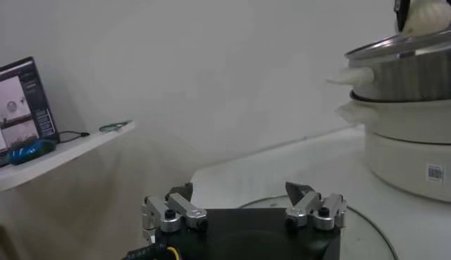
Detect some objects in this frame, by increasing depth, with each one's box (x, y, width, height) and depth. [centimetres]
white electric pot: [336, 99, 115, 45], 28.1 cm
metal steamer pot: [329, 28, 122, 74], 28.9 cm
blue computer mouse: [8, 139, 48, 26], 44.9 cm
laptop: [0, 57, 59, 109], 66.3 cm

